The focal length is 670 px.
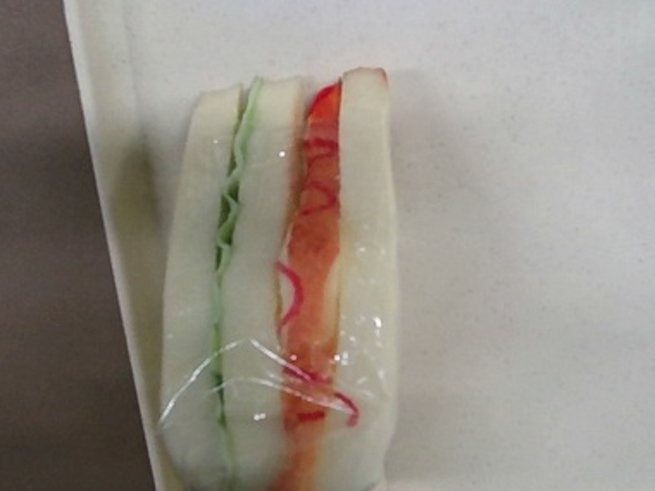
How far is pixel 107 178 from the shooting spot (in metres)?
0.19

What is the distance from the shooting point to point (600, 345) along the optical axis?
19.6 centimetres

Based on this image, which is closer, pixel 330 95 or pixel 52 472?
pixel 330 95

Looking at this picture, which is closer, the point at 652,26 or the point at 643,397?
the point at 652,26

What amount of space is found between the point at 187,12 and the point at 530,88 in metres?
0.10

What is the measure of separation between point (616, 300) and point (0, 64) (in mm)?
188

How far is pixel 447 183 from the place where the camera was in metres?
0.19

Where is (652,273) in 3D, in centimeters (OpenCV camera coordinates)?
(9.5, 0.8, 18.9)

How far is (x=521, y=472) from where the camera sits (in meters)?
0.21

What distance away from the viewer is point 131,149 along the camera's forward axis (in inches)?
7.52

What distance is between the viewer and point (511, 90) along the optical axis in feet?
0.59

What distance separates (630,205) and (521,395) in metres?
0.07

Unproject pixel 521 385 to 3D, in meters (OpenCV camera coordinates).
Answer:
(0.060, 0.043, 0.201)

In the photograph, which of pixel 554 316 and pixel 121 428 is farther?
pixel 121 428

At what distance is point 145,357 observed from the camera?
0.663 feet

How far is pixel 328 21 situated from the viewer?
179 mm

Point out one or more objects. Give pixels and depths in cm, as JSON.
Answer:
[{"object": "sandwich", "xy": [281, 321], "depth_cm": 14.2}]
